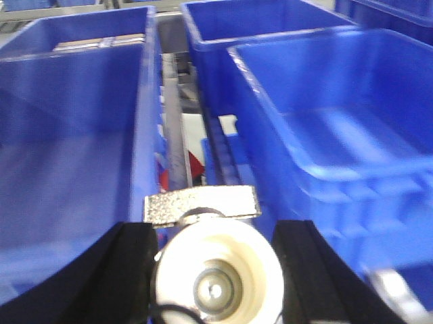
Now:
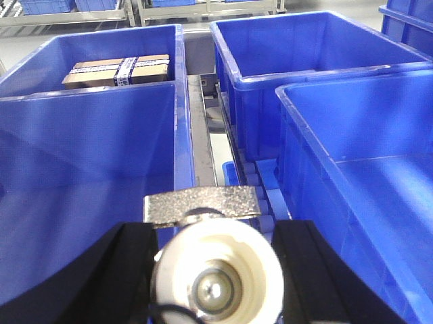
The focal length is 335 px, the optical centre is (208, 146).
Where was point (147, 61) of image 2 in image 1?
[123, 39]
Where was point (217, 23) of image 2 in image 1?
[187, 5]
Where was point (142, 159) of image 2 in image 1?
[120, 113]
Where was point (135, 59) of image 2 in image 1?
[113, 38]
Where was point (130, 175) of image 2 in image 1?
[110, 128]
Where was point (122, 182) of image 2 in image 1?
[103, 134]
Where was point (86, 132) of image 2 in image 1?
[70, 89]
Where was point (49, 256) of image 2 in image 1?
[42, 187]
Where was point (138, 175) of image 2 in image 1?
[117, 128]
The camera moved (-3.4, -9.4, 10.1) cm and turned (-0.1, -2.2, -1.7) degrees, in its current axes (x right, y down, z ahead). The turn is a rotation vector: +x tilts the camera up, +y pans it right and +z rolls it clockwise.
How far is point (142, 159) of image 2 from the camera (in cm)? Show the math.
In image 1: (120, 113)
Lens distortion: small
Corrected for the turn = (120, 113) rotated by (0.1, 2.2, 1.7) degrees = (135, 110)
Disparity in y = 110 - 159 = -49 px
Pixels from centre = 110 - 146 = -36 px
Depth = (focal length * move down - pixels from centre * move ahead) / disparity = (335 * (-9.4) - (-36) * 10.1) / (-49) = (-3149 - (-363.6)) / (-49) = -2785.4 / (-49) = 56.8 cm
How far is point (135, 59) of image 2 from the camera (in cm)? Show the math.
In image 1: (113, 38)
Lens distortion: small
Corrected for the turn = (113, 38) rotated by (0.1, 2.2, 1.7) degrees = (130, 36)
Disparity in y = 36 - 59 = -23 px
Pixels from centre = 36 - 146 = -110 px
Depth = (focal length * move down - pixels from centre * move ahead) / disparity = (335 * (-9.4) - (-110) * 10.1) / (-23) = (-3149 - (-1111)) / (-23) = -2038 / (-23) = 88.6 cm
